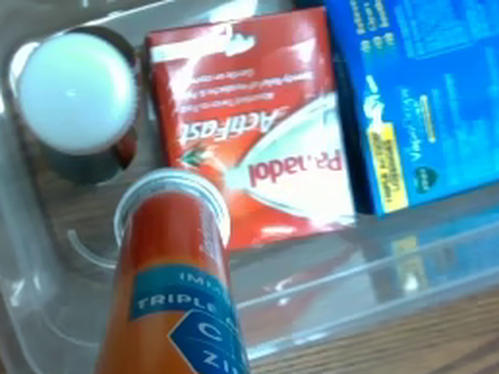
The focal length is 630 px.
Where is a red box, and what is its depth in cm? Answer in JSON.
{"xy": [242, 82], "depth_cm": 24.0}
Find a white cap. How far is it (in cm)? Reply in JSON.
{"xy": [76, 82], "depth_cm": 14.9}
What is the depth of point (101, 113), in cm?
15.1
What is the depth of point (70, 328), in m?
0.209
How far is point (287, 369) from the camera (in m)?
0.289
